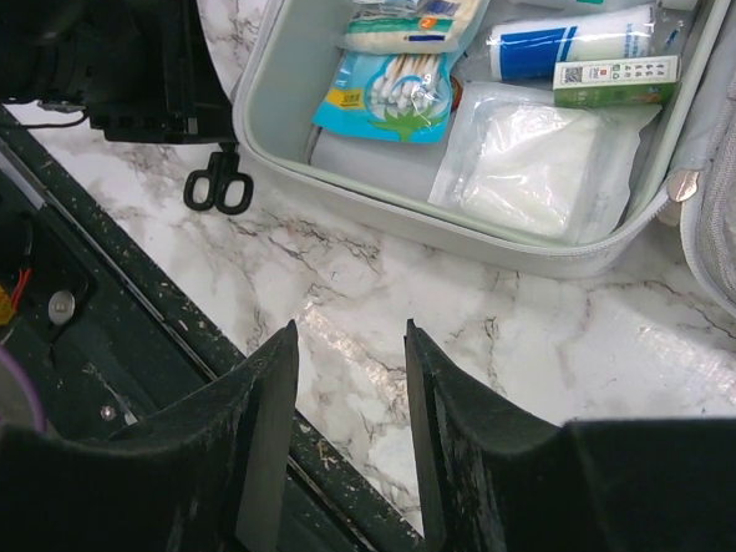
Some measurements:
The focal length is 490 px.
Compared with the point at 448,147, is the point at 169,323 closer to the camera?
No.
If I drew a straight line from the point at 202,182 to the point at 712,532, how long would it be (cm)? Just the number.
39.6
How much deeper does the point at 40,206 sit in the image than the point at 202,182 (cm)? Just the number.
6.2
